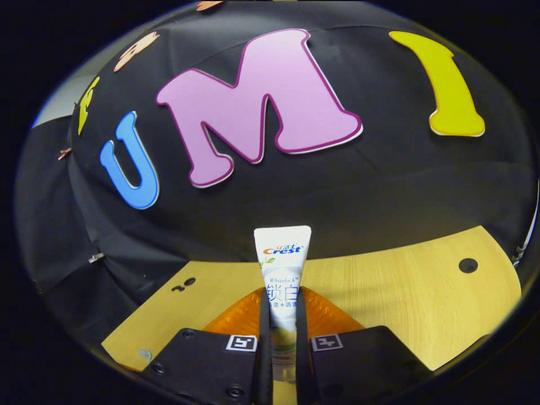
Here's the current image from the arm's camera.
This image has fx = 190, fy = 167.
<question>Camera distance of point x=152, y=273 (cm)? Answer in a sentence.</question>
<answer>Relative to the camera, point x=152, y=273 sits at a depth of 71.1 cm.</answer>
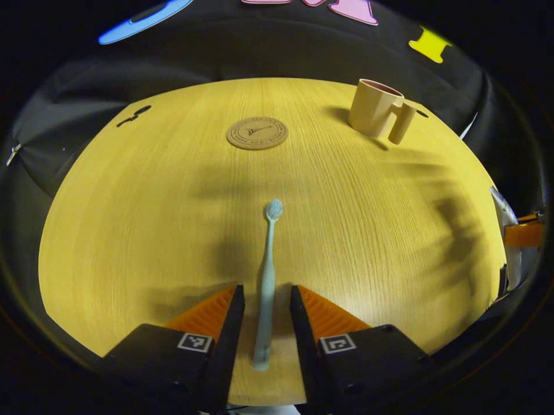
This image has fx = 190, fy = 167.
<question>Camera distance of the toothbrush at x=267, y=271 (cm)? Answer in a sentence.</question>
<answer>Relative to the camera, the toothbrush at x=267, y=271 sits at a depth of 14.3 cm.</answer>
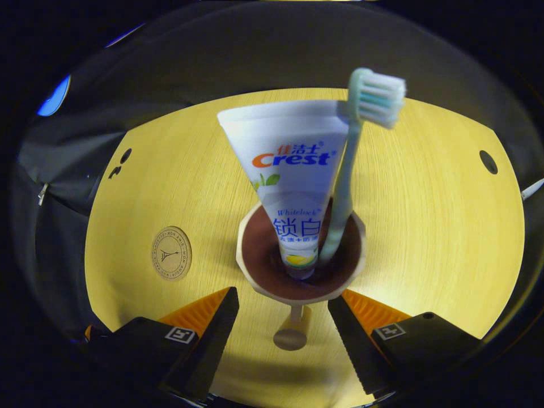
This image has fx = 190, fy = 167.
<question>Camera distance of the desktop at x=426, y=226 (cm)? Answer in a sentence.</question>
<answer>Relative to the camera, the desktop at x=426, y=226 sits at a depth of 15.6 cm.</answer>
